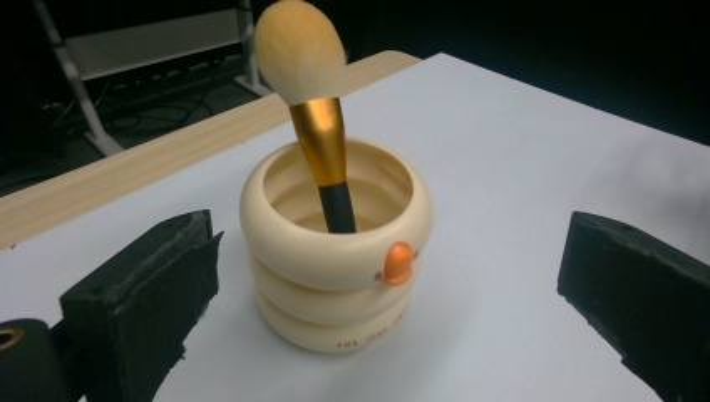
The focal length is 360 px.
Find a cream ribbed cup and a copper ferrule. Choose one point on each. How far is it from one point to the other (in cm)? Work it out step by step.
Cream ribbed cup: at (334, 300), depth: about 18.0 cm
Copper ferrule: at (317, 114), depth: about 18.8 cm
Difference across the image: about 9.4 cm
Depth difference = 18.8 - 18.0 = 0.8 cm
Total distance = sqrt(difference across the image^2 + depth difference^2) = sqrt(9.4^2 + 0.8^2) = 9.4 cm
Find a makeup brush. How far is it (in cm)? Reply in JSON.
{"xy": [298, 51], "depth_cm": 17.6}
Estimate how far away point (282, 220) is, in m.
0.166
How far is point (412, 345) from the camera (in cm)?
23.2
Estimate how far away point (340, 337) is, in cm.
20.2
